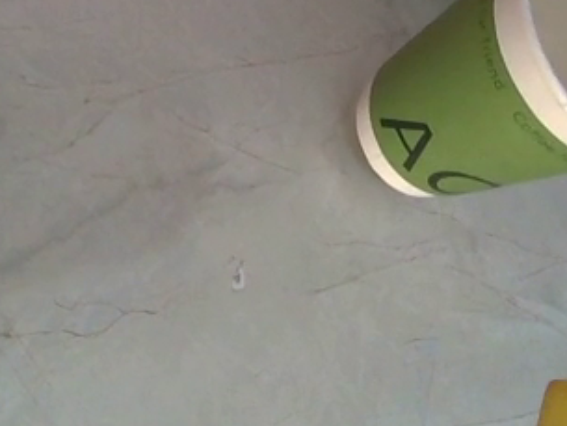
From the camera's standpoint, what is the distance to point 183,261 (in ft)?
0.900

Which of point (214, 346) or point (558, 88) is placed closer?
point (558, 88)

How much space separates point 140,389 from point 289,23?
0.560 ft

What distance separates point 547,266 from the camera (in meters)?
0.377

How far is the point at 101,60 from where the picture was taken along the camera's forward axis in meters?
0.274

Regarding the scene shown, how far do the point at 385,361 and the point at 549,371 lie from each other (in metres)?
0.097

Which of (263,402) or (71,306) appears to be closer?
(71,306)

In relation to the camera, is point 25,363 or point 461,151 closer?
point 25,363

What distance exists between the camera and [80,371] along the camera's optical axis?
246 millimetres

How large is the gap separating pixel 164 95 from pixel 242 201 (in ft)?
0.172

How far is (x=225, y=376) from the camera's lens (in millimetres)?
273

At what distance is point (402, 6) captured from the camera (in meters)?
0.367

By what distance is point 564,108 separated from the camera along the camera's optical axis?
22.5 centimetres

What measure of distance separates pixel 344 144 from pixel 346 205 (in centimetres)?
2.8

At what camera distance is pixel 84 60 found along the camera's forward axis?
0.887ft

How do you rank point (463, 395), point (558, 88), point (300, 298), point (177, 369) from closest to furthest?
point (558, 88), point (177, 369), point (300, 298), point (463, 395)

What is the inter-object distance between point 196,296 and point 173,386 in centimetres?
3.3

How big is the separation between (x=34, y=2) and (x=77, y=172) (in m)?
0.067

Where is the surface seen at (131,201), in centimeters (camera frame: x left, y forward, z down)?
(5.7, 26.8, -0.4)

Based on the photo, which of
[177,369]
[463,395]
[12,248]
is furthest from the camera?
[463,395]

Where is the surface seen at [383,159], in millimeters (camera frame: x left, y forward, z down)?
(-42, 310, -23)

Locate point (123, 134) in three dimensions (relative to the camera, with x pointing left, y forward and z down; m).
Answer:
(0.061, 0.272, -0.030)

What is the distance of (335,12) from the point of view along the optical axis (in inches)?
13.51
